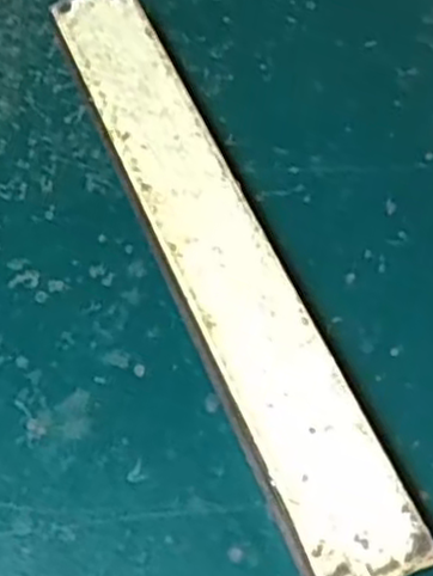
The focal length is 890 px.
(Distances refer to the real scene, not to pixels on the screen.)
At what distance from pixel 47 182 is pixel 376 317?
0.106 meters

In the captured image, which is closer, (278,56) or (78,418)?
(78,418)

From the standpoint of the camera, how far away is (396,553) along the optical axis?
0.632 ft

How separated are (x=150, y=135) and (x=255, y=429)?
9.4cm

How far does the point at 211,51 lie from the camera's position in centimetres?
29.7

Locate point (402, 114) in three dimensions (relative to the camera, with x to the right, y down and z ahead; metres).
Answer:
(0.059, -0.055, 0.282)

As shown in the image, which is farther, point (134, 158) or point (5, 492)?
point (134, 158)

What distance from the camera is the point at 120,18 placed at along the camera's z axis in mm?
280

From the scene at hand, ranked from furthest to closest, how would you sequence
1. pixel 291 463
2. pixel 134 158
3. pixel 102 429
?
pixel 134 158
pixel 102 429
pixel 291 463

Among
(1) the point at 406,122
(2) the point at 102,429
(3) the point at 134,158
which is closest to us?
(2) the point at 102,429

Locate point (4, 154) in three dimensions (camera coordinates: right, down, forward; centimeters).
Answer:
(-6.5, -4.1, 27.7)

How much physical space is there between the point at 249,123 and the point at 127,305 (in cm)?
7.4

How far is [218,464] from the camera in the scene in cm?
22.3

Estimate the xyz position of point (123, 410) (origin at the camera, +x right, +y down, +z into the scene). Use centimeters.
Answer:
(-2.4, 3.2, 23.1)

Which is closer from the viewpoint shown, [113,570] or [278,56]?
[113,570]

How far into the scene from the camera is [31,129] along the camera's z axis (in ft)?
0.921

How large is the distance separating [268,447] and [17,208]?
0.111m

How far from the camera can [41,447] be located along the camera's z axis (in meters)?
0.226

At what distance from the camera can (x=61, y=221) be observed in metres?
0.263

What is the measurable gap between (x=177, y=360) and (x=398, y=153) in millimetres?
97

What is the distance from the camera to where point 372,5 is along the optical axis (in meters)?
0.307

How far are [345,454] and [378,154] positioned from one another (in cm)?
10.8

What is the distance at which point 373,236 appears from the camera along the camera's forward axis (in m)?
0.259
